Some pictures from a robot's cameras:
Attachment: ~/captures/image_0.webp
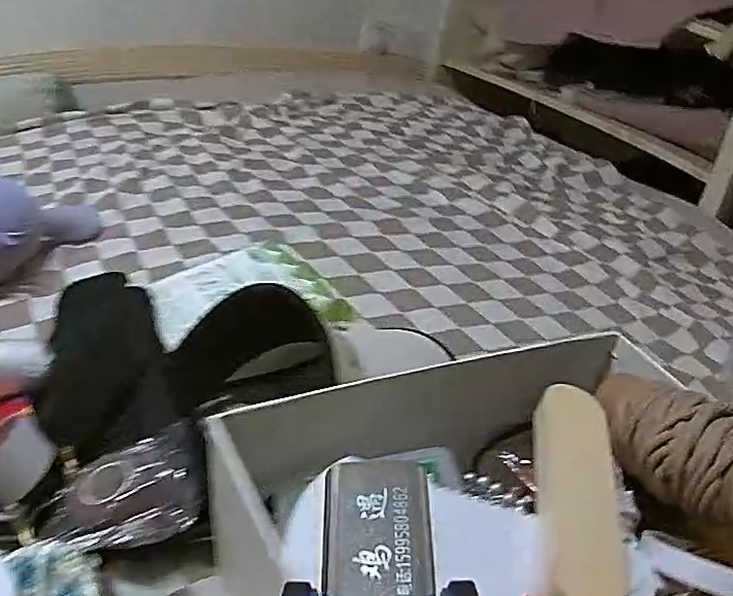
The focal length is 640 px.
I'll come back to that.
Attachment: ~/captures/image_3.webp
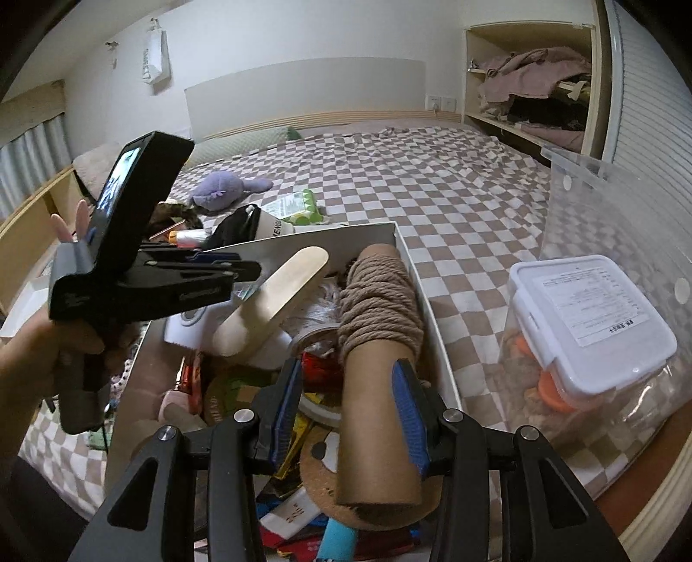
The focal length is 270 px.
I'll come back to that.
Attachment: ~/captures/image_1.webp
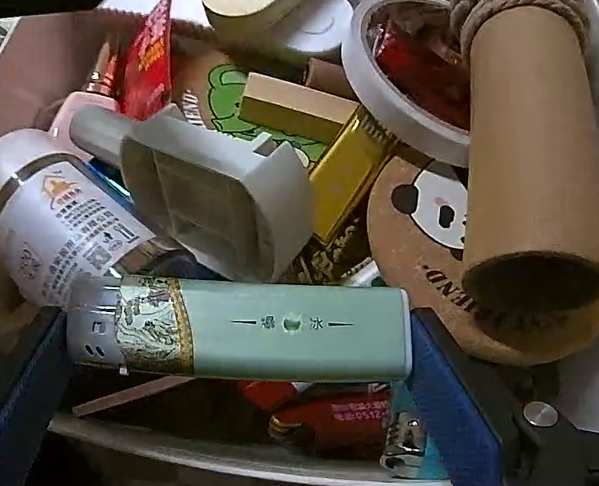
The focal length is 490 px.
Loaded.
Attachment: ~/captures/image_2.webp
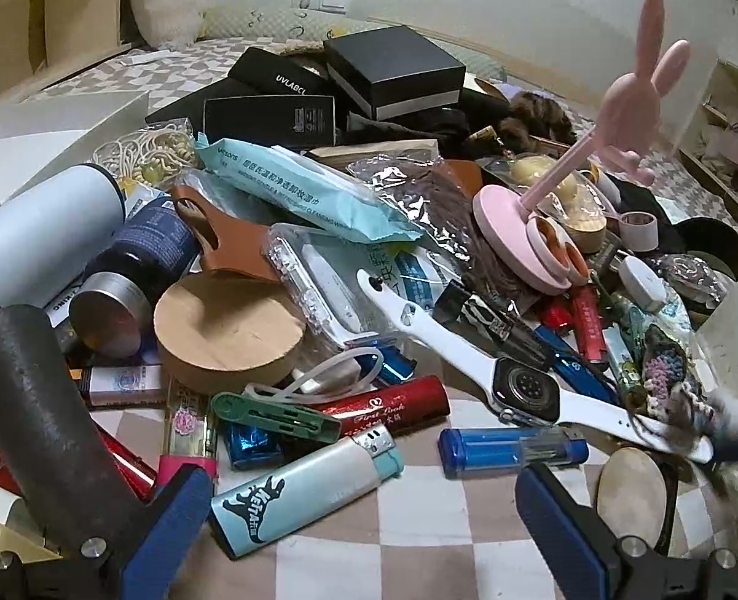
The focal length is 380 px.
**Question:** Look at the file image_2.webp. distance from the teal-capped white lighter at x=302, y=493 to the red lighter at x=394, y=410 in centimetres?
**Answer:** 5.7

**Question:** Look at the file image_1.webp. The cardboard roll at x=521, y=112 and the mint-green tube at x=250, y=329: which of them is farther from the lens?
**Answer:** cardboard roll

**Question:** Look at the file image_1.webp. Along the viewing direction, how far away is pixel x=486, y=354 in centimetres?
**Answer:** 12.8

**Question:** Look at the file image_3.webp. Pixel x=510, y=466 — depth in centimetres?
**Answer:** 5.7

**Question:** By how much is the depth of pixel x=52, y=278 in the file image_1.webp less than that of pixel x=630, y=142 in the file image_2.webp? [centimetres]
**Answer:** 4.5

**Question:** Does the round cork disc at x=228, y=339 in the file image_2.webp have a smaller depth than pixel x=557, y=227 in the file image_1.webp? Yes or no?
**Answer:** No

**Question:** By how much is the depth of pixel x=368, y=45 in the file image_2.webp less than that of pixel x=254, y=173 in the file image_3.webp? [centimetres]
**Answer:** 47.0

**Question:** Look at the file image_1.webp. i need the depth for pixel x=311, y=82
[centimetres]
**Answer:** 18.5

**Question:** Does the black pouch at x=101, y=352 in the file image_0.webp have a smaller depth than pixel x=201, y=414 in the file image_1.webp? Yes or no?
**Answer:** No

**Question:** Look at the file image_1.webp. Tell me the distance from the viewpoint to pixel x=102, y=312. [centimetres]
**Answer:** 10.2

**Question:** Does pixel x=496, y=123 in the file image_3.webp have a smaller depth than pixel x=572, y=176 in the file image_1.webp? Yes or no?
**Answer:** No

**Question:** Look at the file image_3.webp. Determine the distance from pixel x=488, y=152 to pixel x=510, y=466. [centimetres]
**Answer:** 99.7

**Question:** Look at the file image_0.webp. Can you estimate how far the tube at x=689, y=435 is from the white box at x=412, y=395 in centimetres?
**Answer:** 13.7

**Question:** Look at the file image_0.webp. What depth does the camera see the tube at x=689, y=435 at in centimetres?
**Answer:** 26.9

